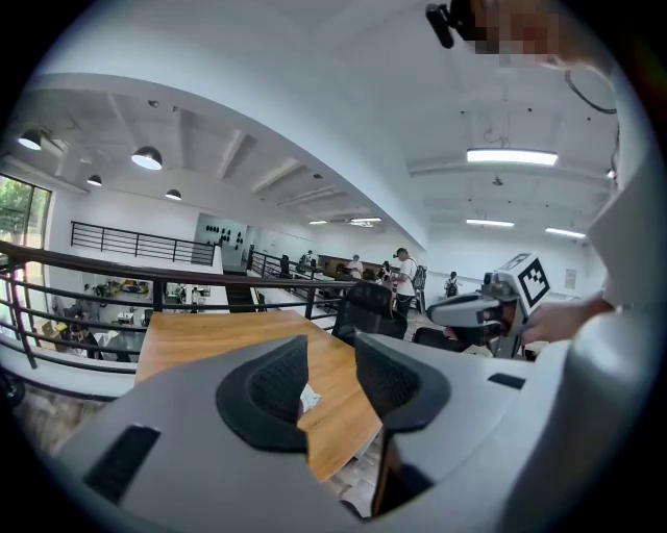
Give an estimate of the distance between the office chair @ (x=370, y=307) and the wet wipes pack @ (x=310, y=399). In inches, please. 25.5 in.
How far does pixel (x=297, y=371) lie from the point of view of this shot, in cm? 8.9 cm.
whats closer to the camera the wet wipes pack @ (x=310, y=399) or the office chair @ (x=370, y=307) The wet wipes pack.
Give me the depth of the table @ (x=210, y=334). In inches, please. 24.5 in.
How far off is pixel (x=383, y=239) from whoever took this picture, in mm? 5625 mm.
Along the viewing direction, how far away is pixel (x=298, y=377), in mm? 89 mm.
